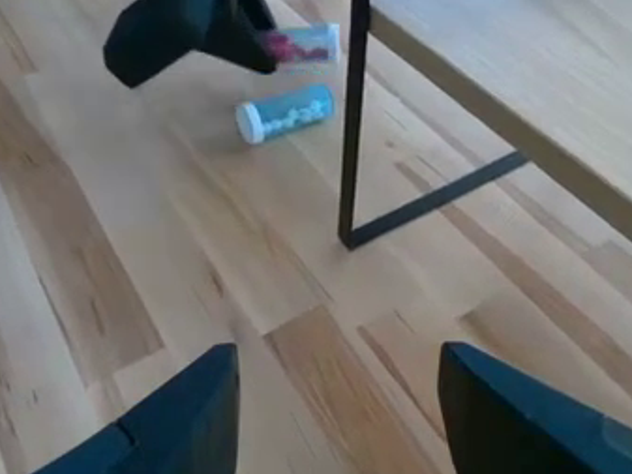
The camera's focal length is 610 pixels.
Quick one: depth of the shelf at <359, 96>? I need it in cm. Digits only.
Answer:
27.3
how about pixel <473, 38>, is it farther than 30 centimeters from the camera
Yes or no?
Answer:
No
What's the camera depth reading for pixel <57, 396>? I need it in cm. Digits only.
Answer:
28.6
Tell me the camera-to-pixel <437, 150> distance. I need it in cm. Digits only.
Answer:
41.0
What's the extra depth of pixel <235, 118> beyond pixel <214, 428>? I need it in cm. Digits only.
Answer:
34.6
